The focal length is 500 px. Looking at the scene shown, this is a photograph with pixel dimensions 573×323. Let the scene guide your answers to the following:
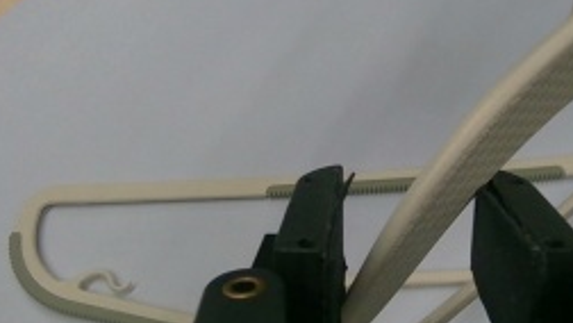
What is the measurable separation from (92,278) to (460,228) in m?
0.181

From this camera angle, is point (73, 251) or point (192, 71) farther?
point (192, 71)

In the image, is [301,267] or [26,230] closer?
[301,267]

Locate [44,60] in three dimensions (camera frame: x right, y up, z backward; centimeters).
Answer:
(-16.3, 6.9, -36.6)

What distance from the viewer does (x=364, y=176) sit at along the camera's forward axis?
252 mm

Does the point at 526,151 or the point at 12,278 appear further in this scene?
the point at 12,278

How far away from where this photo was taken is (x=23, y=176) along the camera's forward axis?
1.003 feet

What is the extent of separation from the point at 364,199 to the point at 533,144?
0.092m

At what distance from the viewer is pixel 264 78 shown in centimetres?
31.1

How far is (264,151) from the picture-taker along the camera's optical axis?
0.278 metres

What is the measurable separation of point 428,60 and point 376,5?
6.3cm

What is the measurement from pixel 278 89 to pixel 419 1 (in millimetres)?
115

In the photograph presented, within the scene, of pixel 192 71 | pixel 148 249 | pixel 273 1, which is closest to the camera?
pixel 148 249

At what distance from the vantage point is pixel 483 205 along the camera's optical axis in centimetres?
8.8

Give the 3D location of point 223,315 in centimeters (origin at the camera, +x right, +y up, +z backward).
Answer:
(-0.8, -2.1, -6.9)

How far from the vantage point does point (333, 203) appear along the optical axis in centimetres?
9.2

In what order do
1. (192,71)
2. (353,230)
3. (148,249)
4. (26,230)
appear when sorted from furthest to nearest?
(192,71)
(26,230)
(148,249)
(353,230)

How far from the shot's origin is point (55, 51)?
1.216ft

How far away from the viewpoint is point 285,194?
0.842 ft

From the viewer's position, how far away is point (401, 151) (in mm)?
257

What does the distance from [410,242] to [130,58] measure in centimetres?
28.7

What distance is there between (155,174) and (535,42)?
235mm

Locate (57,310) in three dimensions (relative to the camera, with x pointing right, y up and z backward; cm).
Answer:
(-10.6, -7.1, -24.7)
